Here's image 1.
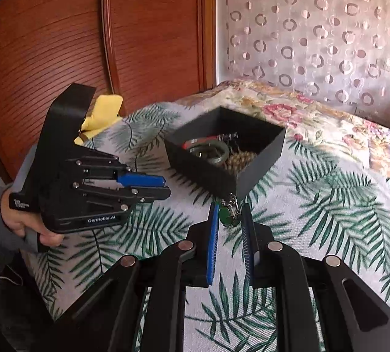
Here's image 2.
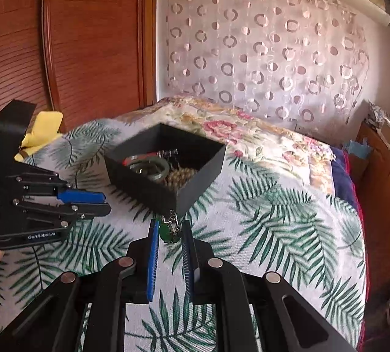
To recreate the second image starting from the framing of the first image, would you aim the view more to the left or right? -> right
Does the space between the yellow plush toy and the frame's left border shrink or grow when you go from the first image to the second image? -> shrink
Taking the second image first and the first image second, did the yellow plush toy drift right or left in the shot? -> right
